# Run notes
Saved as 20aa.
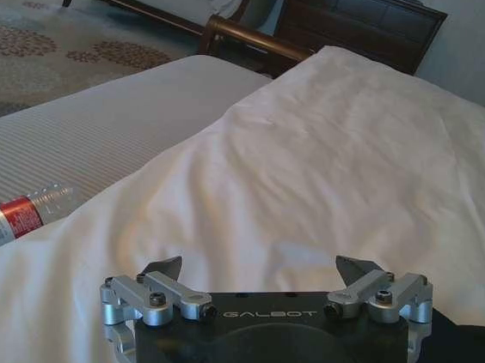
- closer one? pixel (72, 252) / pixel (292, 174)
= pixel (72, 252)
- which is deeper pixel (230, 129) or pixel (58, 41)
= pixel (58, 41)
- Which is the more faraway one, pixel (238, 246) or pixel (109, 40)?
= pixel (109, 40)
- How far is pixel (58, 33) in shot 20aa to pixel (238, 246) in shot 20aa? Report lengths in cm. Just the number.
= 268.1
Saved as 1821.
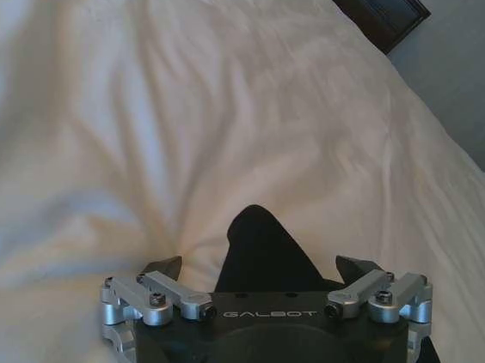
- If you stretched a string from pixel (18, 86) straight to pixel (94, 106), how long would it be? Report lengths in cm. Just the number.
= 4.3
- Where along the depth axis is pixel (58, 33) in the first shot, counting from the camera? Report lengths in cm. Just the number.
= 238.4
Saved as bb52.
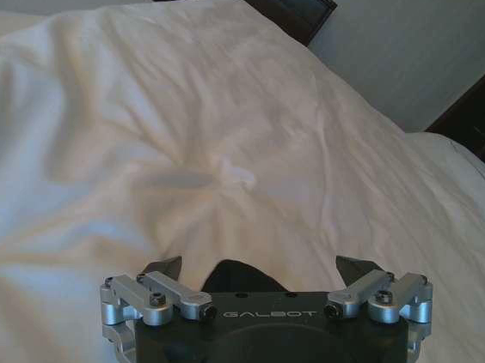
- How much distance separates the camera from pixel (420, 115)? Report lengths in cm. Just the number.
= 335.2
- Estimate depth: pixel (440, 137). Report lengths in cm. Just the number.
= 147.9
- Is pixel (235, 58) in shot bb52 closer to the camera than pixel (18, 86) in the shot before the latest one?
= No.
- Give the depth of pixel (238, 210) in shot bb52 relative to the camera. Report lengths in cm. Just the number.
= 28.9
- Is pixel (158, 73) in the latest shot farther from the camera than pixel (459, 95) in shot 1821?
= No.
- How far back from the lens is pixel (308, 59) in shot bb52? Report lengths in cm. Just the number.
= 118.2
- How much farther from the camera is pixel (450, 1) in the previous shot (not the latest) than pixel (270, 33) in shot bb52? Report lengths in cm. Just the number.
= 146.1
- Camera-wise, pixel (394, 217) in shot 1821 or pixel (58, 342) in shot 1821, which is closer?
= pixel (58, 342) in shot 1821
